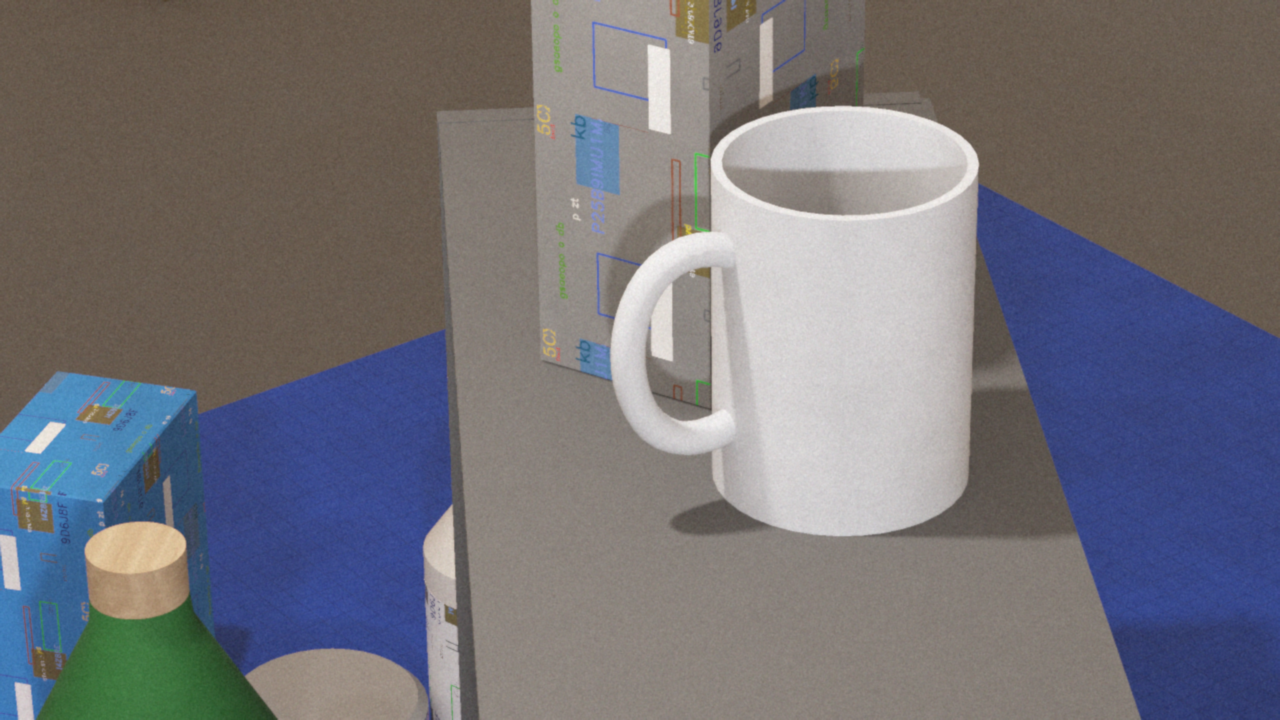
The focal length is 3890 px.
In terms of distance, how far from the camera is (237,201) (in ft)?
12.31

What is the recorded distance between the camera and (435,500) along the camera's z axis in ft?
5.92

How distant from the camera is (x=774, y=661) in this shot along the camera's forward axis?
107.6cm

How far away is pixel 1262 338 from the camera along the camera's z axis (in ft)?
6.35

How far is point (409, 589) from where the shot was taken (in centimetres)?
173.5

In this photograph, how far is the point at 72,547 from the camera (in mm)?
1497

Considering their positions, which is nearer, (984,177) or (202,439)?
(202,439)

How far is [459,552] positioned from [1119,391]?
0.51 meters

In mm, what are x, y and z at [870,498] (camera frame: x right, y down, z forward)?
(67, 40, 1130)

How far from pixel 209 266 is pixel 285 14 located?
598mm

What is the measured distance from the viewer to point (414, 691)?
1597mm

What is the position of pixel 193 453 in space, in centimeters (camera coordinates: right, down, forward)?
(-18.0, 3.8, 156.6)

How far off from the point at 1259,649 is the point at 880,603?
2.024ft

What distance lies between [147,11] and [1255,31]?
1.18 m

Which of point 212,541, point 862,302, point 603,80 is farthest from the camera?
point 212,541

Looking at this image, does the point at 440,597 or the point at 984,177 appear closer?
the point at 440,597

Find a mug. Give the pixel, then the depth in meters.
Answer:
(826, 321), 1.103 meters

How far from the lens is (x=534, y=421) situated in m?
1.20
